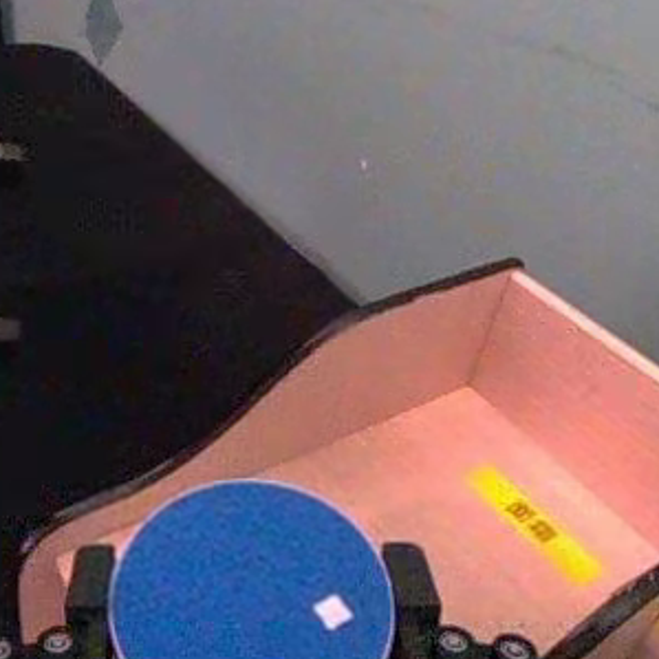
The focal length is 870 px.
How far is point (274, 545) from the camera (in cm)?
14.8
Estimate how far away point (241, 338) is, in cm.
48.0
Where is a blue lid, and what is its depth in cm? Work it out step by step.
Position in the image: (250, 596)
Endpoints: (111, 611), (393, 611)
Span in pixels = 393 - 111 = 282 px
Real span ~ 4.6 cm
Depth = focal length * real span / span in pixels = 870 * 4.6 / 282 = 14.2 cm
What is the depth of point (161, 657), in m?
0.14
